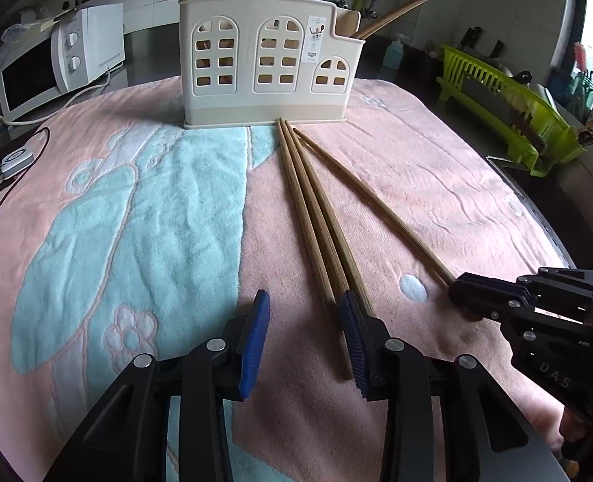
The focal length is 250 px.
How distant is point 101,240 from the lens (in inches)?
5.37

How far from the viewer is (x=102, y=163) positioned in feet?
0.610

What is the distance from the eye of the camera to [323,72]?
0.219 meters

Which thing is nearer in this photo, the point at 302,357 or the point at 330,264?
the point at 302,357

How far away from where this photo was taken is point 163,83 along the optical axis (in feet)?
1.106

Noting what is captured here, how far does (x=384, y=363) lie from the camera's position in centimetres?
7.0

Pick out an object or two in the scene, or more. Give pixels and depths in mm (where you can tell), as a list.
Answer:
- cream utensil holder [268,63]: 197 mm
- green dish rack [510,105]
- white microwave [59,56]

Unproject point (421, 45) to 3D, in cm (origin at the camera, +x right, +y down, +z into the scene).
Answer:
(50.1, -79.5, 69.1)

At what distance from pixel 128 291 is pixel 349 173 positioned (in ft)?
0.611

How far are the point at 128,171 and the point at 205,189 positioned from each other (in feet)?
0.287

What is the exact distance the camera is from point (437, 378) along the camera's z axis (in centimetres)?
6.2

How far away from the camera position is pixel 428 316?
0.135m

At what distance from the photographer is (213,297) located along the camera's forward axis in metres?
0.128

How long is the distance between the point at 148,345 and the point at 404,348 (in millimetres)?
119

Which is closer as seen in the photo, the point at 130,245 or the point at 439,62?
the point at 130,245

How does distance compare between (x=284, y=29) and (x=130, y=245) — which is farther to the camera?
(x=284, y=29)

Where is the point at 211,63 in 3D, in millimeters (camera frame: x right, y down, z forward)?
(-83, -167, 184)

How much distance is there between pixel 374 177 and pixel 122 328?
0.721ft
